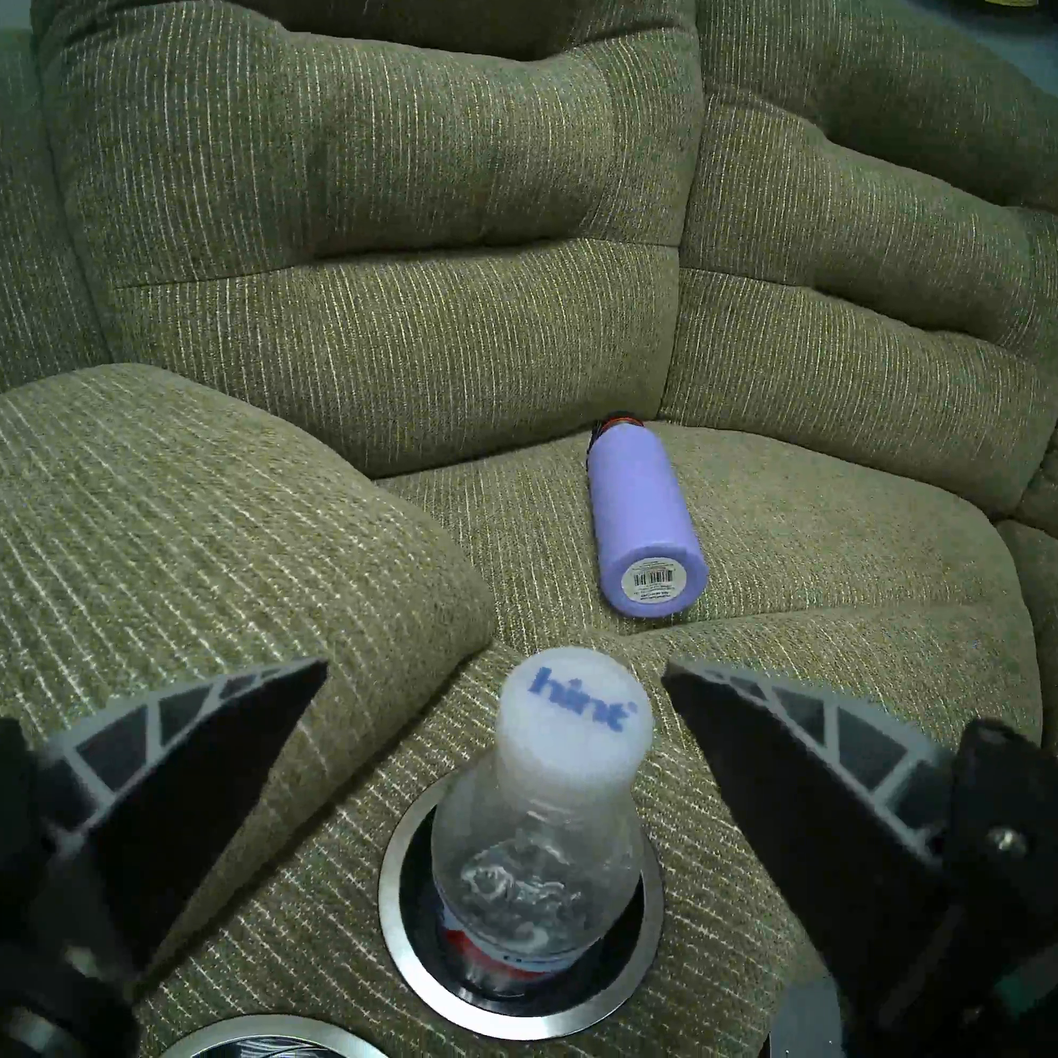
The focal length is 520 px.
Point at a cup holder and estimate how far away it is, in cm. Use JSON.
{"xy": [407, 952], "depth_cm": 16.4}
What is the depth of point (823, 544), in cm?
46.4
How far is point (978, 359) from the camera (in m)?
0.58
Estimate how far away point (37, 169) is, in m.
0.32
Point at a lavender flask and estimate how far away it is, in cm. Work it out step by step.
Pixel: (639, 532)
Opposite edges: (594, 533), (685, 501)
Span in the image = sqrt((685 - 594)^2 + (533 - 501)^2) = 96 px
True span: about 7.1 cm
Depth = focal length * true span / span in the image = 520 * 7.1 / 96 = 38.5 cm
